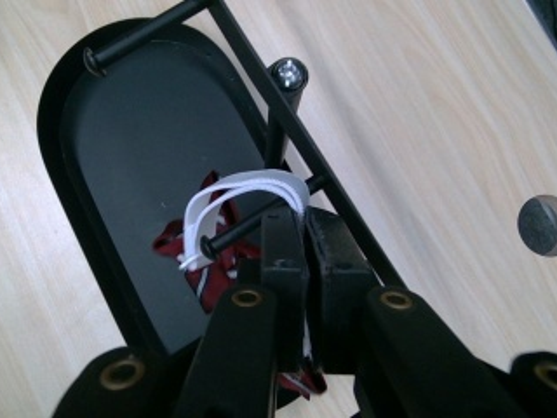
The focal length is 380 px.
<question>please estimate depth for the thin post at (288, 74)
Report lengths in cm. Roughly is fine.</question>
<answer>The thin post at (288, 74) sits about 12 cm away.</answer>
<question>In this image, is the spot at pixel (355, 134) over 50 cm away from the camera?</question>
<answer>No</answer>
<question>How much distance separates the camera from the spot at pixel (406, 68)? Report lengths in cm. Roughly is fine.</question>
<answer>Around 32 cm.</answer>
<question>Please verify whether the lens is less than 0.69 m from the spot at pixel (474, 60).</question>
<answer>Yes</answer>
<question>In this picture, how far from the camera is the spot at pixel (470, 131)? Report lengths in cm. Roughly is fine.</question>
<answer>Around 32 cm.</answer>
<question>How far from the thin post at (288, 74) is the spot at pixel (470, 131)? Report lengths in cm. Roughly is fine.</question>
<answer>Around 25 cm, point to point.</answer>
